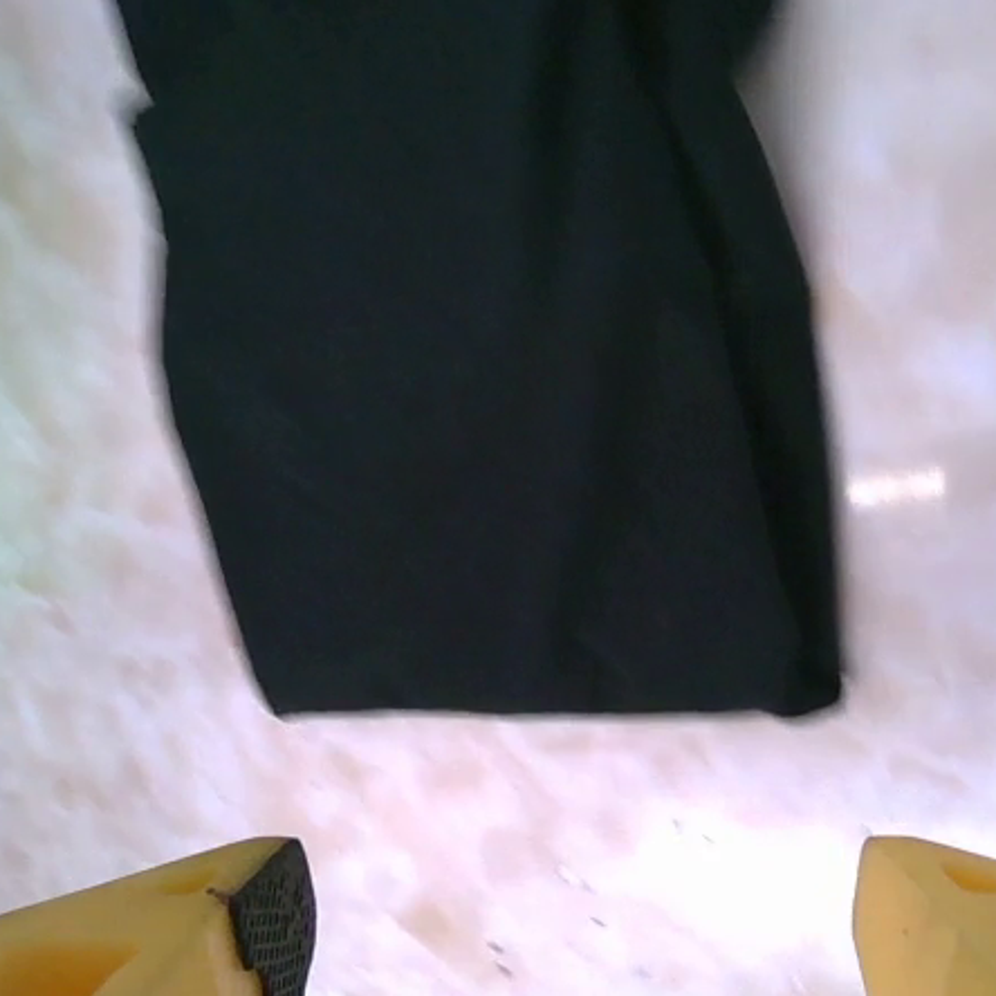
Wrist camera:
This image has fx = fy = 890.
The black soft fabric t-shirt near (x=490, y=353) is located 17.9 centimeters from the end effector's fingertips.
